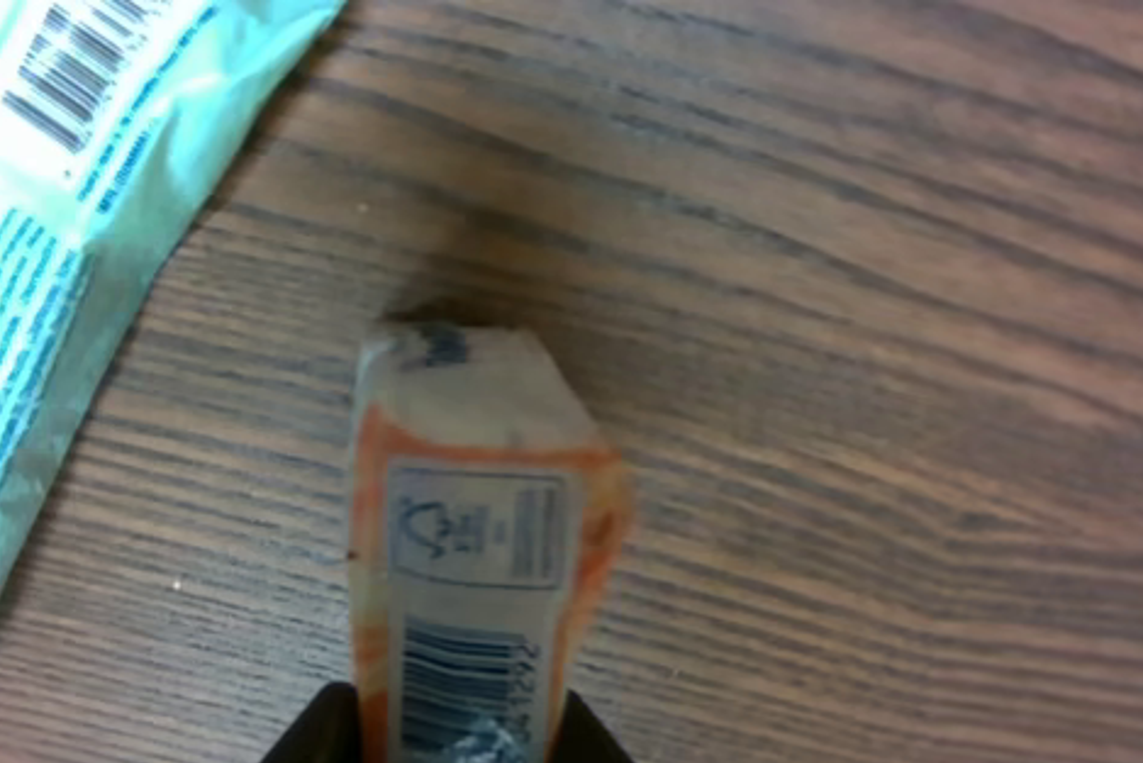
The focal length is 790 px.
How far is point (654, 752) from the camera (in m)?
0.144
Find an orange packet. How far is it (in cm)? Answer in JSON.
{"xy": [491, 476], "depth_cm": 7.3}
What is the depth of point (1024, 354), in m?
0.120
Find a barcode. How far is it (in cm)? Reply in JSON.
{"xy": [469, 671], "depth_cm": 7.6}
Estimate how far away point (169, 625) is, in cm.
14.1
